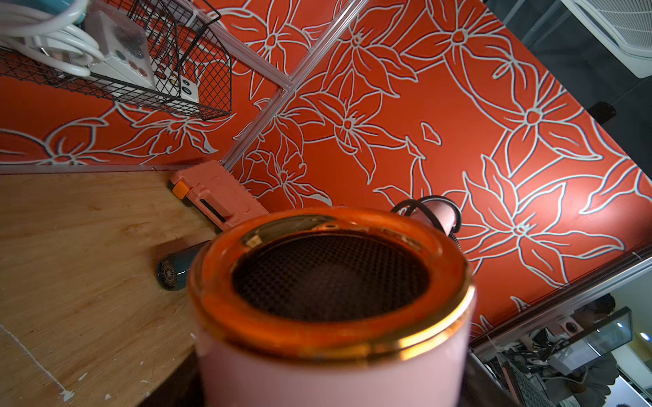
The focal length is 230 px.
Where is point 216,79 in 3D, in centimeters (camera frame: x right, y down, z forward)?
(-29.8, -28.9, 59.9)

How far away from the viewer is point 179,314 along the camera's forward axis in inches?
17.87

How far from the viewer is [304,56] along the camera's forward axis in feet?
2.52

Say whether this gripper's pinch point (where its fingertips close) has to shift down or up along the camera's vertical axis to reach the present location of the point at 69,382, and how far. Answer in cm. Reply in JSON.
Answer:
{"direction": "down", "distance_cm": 18.4}

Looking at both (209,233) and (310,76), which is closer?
(209,233)

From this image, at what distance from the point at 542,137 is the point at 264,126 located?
2.821 feet

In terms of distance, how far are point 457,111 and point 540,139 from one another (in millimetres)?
224

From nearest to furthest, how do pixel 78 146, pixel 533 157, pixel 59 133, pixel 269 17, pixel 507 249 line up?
pixel 59 133 < pixel 78 146 < pixel 269 17 < pixel 533 157 < pixel 507 249

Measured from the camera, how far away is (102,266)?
41.3 cm

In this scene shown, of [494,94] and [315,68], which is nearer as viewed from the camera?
[494,94]

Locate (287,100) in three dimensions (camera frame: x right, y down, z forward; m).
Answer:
(-0.153, -0.324, 0.818)

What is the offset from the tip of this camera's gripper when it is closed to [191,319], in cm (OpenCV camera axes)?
(-28.2, 18.4, 36.9)

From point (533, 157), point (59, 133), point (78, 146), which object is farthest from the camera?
point (533, 157)

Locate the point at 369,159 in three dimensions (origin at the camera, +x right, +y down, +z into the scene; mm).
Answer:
(134, -116, 762)

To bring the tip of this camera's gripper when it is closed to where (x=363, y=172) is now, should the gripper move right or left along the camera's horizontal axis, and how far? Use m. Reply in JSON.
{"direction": "right", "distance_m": 0.115}

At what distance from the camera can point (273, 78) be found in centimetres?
74.7

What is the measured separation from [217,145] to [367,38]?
605 millimetres

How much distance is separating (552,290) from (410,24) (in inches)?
32.96

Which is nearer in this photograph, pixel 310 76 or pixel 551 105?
pixel 551 105

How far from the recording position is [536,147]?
24.67 inches

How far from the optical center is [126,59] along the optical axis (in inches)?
11.98

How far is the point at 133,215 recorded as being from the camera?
0.51m

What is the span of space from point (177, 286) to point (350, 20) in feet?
2.71

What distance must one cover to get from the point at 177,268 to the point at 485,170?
2.675 feet

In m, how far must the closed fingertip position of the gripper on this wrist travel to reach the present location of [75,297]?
0.49

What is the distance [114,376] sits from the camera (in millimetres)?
340

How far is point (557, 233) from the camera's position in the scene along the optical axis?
64.1 cm
